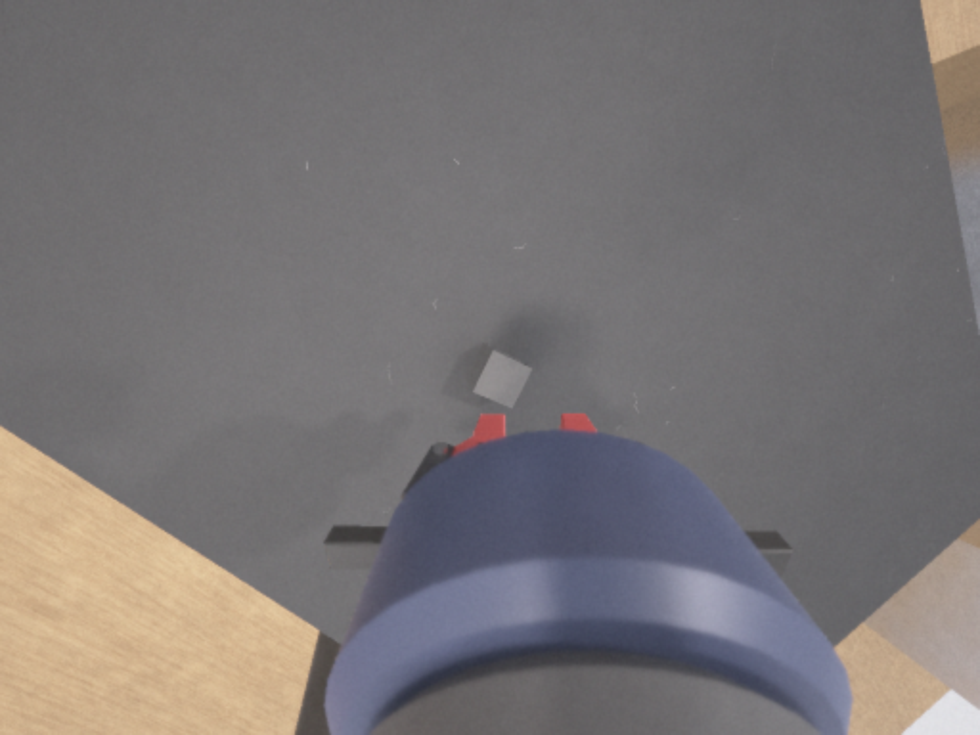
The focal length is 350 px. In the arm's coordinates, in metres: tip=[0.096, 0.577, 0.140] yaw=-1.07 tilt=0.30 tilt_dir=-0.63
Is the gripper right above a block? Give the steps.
Block: at (498, 376)
Spot straight below the gripper: (488, 376)
Gap right in the picture ~ 0.005 m
Gap up in the picture ~ -0.001 m
Picture right, in the arm's axes = (cos(yaw), sin(yaw)) = (cos(-1.07), sin(-1.07)) = (0.480, -0.877)
Picture up, in the arm's axes = (-sin(yaw), cos(yaw)) = (0.877, 0.480)
Move = gap right * picture right + gap up * picture up = 0.005 * (0.480, -0.877) + (-0.001) * (0.877, 0.480) = (0.002, -0.005) m
Target = tip + move = (0.096, 0.577) + (0.002, -0.005) = (0.098, 0.572) m
Length of the move = sqrt(0.002**2 + (-0.005)**2) = 0.005 m
Lined up (within 0.02 m)? 0.005 < 0.02, so yes
